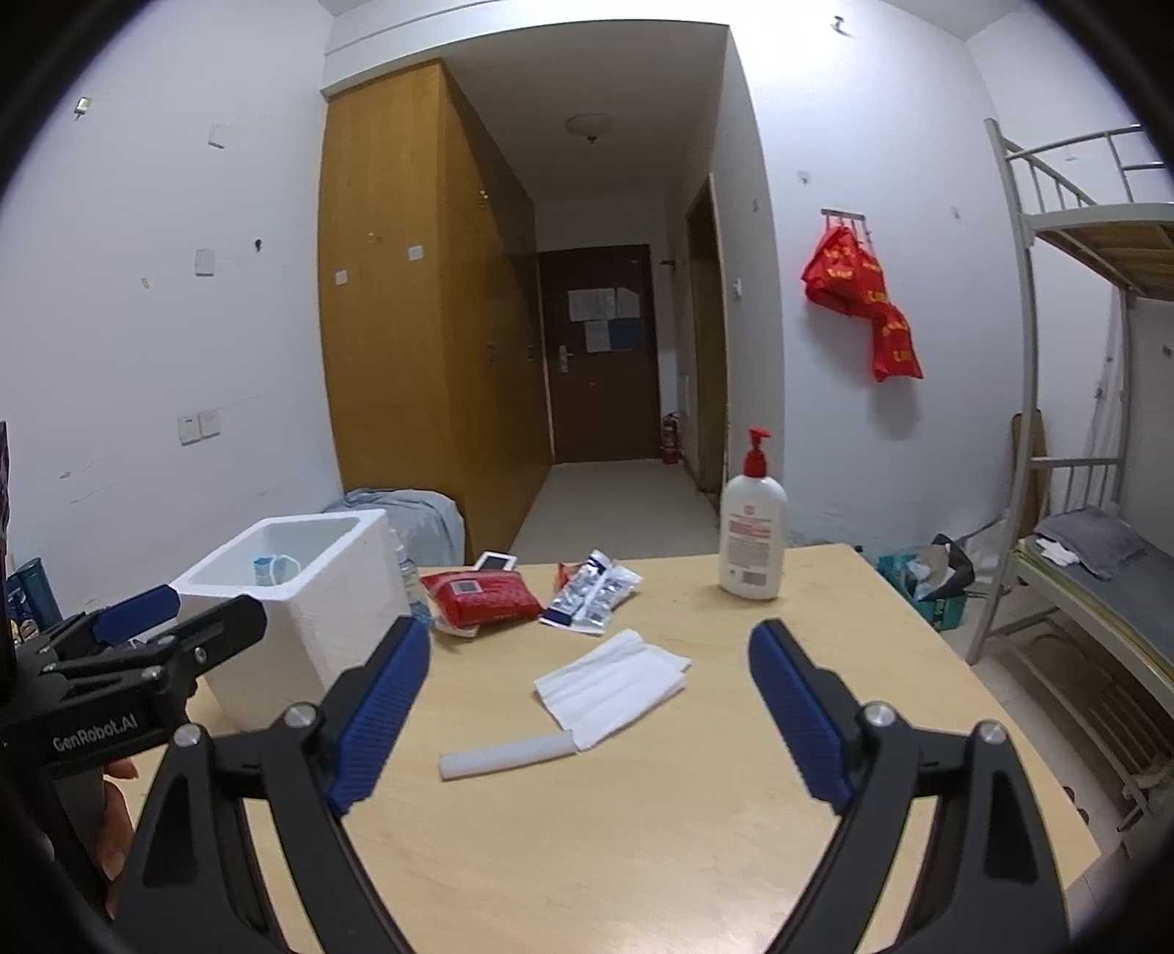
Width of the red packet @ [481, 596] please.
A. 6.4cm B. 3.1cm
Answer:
A
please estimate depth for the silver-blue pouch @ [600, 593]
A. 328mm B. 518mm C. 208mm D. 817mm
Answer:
B
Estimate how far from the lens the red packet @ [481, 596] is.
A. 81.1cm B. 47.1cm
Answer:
B
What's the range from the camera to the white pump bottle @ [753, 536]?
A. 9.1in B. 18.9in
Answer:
B
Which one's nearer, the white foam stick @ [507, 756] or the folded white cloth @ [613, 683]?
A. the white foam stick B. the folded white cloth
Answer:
A
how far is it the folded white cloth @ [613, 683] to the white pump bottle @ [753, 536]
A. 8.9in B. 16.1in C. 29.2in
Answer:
A
